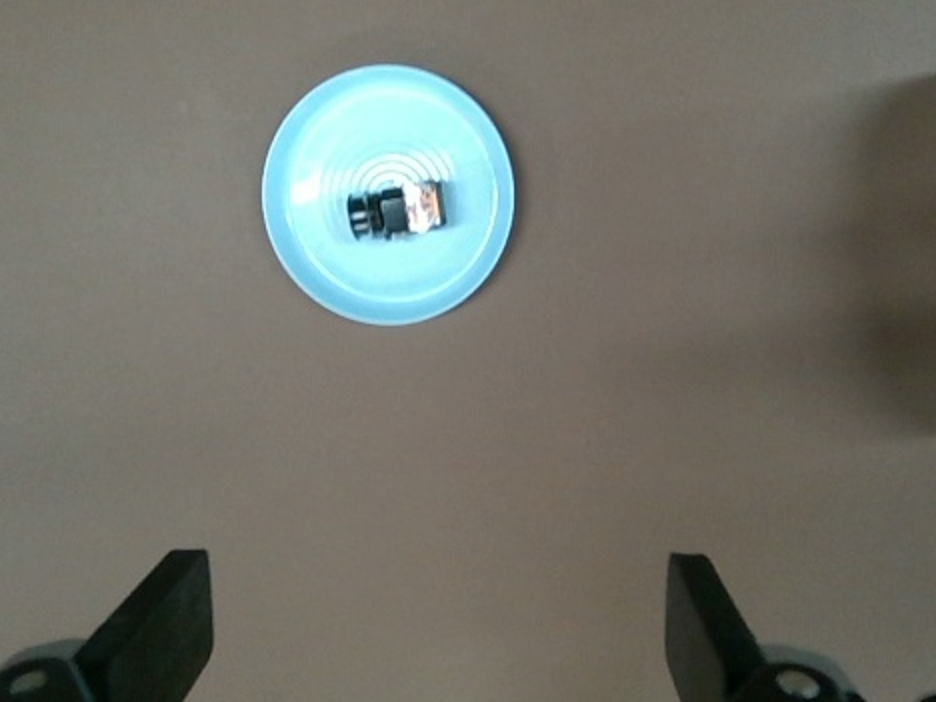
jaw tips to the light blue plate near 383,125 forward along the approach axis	414 millimeters
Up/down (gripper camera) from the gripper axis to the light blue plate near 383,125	up
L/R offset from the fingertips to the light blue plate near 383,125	left by 67 millimeters
